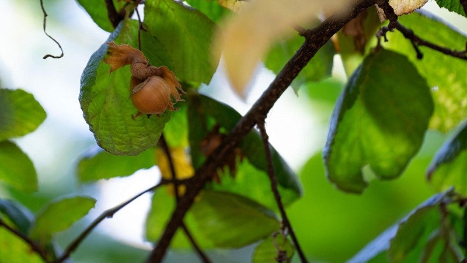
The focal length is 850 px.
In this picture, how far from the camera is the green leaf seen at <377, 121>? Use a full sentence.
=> The camera sees the green leaf seen at <377, 121> at a depth of 48.0 centimeters.
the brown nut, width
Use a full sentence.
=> The breadth of the brown nut is about 1.7 centimeters.
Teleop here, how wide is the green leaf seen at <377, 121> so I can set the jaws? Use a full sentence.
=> From the image, the width of the green leaf seen at <377, 121> is estimated at 5.2 centimeters.
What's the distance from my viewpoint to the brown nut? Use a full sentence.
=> The range from the camera to the brown nut is 35.9 centimeters.
